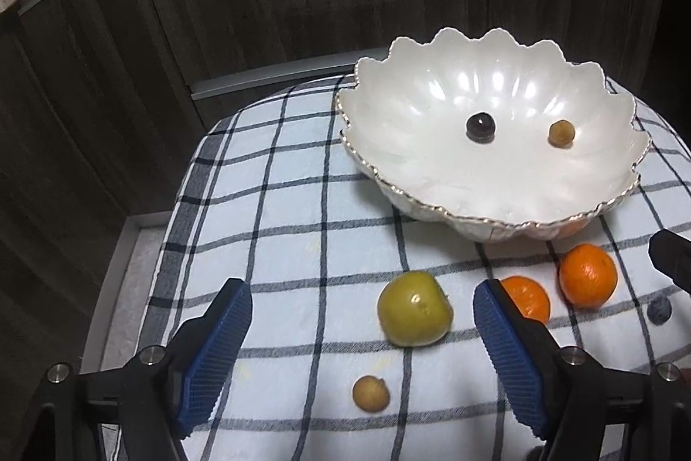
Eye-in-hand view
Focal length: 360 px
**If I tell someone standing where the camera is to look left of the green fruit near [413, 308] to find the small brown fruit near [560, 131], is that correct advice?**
No

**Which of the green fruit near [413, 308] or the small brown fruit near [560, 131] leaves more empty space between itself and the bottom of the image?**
The small brown fruit

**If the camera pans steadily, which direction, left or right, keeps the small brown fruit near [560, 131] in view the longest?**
Right

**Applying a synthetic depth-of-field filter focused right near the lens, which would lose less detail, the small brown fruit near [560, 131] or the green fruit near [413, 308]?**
The green fruit

